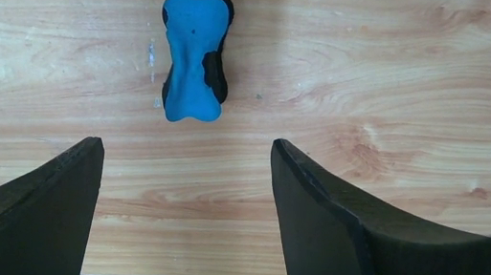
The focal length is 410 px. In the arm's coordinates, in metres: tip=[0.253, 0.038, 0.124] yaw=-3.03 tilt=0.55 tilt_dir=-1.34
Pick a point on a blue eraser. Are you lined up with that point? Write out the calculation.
Blue eraser: at (196, 15)
Going straight down, the gripper lands at: (204, 79)
Gap right in the image ~ -0.004 m
Gap up in the image ~ 0.036 m
Image right, in the arm's axes = (cos(yaw), sin(yaw)) = (cos(-3.03), sin(-3.03)) = (-0.994, -0.111)
Image up, in the arm's axes = (-sin(yaw), cos(yaw)) = (0.111, -0.994)
Move = gap right * image right + gap up * image up = -0.004 * (-0.994, -0.111) + 0.036 * (0.111, -0.994) = (0.008, -0.035) m
Goal = tip + move = (0.253, 0.038) + (0.008, -0.035) = (0.261, 0.003) m
Length of the move = sqrt(0.008**2 + (-0.035)**2) = 0.036 m
Lined up (within 0.02 m)? 0.036 >= 0.02, so no
